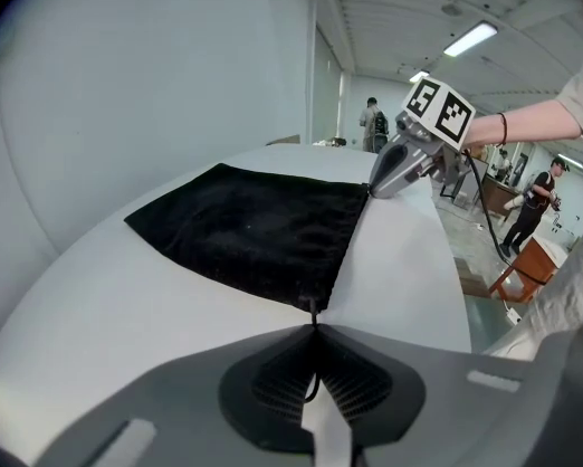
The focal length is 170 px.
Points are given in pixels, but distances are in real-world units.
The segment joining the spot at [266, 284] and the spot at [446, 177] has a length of 30 cm.
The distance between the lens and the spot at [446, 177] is 19 cm.
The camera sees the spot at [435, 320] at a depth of 10 cm.
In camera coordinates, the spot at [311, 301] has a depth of 12 cm.
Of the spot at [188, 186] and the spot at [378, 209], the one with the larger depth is the spot at [188, 186].
